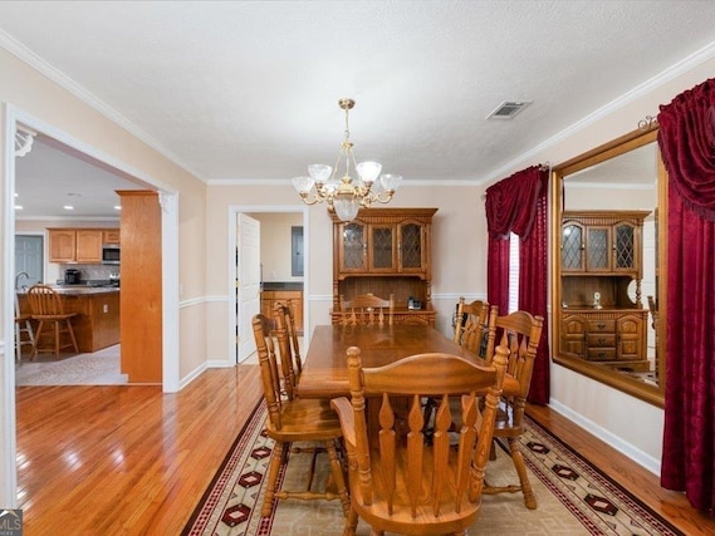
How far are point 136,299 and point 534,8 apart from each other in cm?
414

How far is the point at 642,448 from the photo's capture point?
8.03ft

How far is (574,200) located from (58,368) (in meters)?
5.96

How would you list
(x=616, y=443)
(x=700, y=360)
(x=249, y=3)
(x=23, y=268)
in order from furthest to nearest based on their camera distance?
(x=23, y=268) → (x=616, y=443) → (x=700, y=360) → (x=249, y=3)

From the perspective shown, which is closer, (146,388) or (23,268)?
(146,388)

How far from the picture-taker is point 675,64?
7.13ft

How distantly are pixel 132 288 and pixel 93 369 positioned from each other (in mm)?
1444

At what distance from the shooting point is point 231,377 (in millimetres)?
4272

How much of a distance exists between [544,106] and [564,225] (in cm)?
106

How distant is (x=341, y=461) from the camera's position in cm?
211

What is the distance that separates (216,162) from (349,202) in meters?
2.08

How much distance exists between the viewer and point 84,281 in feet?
25.9

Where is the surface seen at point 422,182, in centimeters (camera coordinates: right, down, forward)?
(84, -110, 491)

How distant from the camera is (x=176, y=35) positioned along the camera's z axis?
1.81 m

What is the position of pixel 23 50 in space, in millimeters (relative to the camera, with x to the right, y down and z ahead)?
(-1709, -1111, 1875)

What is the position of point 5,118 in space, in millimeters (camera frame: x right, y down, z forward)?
(-1710, -727, 1781)

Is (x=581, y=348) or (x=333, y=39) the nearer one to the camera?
(x=333, y=39)

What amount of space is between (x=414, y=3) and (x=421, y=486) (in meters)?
1.91

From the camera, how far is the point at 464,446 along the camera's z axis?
49.5 inches

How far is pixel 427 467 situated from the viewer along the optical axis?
1510mm

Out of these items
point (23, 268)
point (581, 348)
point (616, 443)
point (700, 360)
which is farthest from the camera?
point (23, 268)

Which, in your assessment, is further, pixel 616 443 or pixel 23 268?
pixel 23 268

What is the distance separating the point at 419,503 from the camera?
4.23 ft
